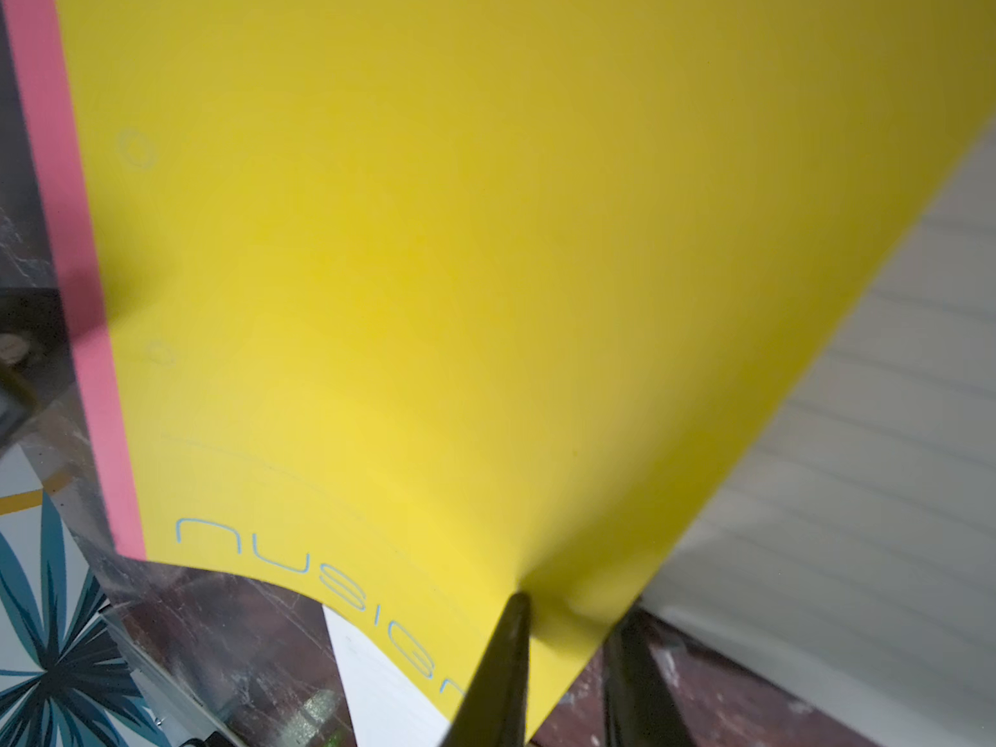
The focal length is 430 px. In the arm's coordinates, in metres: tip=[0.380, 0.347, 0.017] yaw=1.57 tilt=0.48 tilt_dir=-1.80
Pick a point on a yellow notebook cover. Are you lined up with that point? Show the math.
Yellow notebook cover: at (471, 249)
Spot straight below the gripper: (564, 615)
Error right in the picture ≈ -0.009 m
Error up in the picture ≈ 0.074 m
Picture right, in the arm's axes = (cos(yaw), sin(yaw)) = (cos(1.57), sin(1.57)) = (0.001, 1.000)
Picture up, in the arm's axes = (-sin(yaw), cos(yaw)) = (-1.000, 0.001)
Move = error right * picture right + error up * picture up = -0.009 * (0.001, 1.000) + 0.074 * (-1.000, 0.001) = (-0.074, -0.009) m
Target = tip + move = (0.380, 0.347) + (-0.074, -0.009) = (0.306, 0.338) m
Distance to move = sqrt((-0.074)^2 + (-0.009)^2) = 0.075 m
Lined up (within 0.02 m)? 0.075 >= 0.02, so no
